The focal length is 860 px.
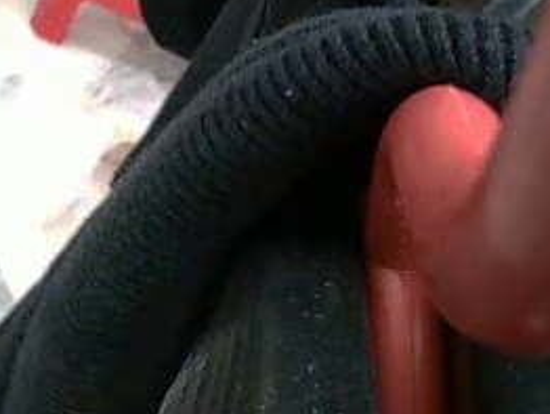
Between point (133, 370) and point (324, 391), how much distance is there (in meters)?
0.033

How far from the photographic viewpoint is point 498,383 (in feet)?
0.222

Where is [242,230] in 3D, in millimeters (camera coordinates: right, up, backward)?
(-3, -2, -78)

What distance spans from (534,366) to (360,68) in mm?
28

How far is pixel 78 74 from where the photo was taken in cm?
115.0

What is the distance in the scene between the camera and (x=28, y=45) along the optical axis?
115.3 centimetres

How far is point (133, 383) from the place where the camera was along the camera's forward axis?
9.2cm

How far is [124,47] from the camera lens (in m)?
1.205

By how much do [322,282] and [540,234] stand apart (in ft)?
0.060

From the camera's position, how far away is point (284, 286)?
0.233 feet

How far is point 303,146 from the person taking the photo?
0.074 m

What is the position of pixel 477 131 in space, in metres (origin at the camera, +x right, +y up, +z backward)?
(0.017, 0.006, -0.071)

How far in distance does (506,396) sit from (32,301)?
0.205 ft

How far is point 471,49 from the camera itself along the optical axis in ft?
0.234

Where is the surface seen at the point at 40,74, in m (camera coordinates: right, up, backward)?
(-0.305, 0.175, -1.129)

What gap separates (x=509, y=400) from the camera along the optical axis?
67mm
